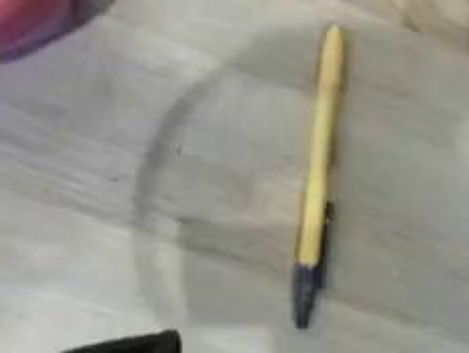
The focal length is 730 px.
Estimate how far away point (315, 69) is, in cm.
34.8
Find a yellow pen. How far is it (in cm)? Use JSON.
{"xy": [315, 209], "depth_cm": 35.7}
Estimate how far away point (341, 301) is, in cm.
38.0
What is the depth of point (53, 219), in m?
0.355
